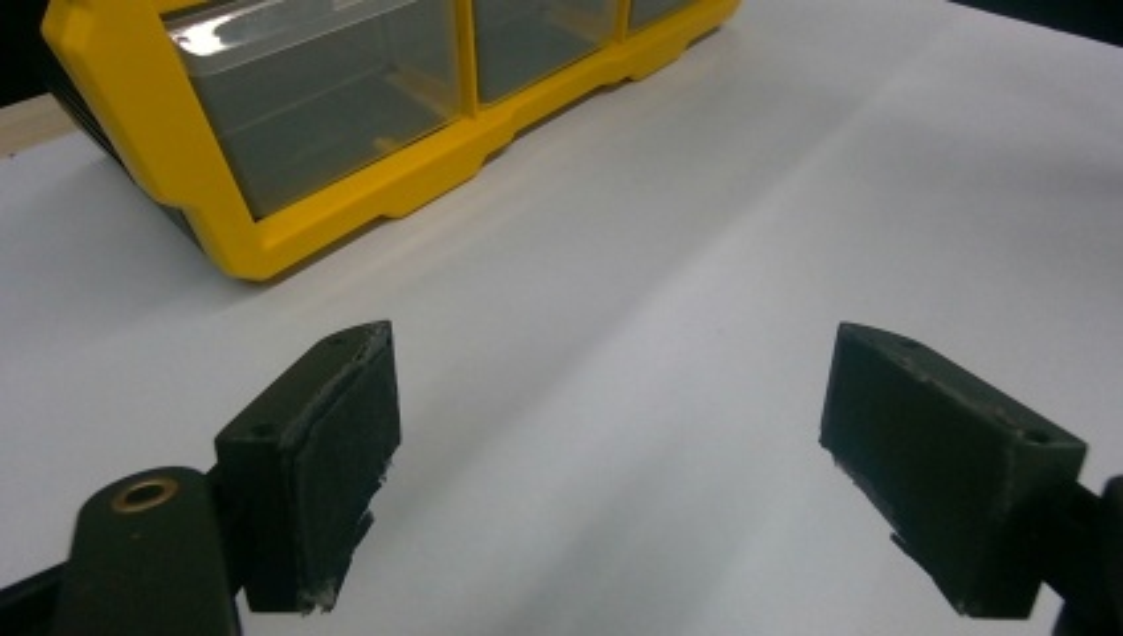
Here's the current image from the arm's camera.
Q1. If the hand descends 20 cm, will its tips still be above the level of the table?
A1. No

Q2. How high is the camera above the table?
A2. Roughly 18.7 cm

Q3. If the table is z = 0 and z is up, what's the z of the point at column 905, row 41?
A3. Roughly 0.0 cm

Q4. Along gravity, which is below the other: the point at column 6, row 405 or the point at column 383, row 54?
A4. The point at column 6, row 405

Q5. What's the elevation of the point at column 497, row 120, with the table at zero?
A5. Roughly 2.2 cm

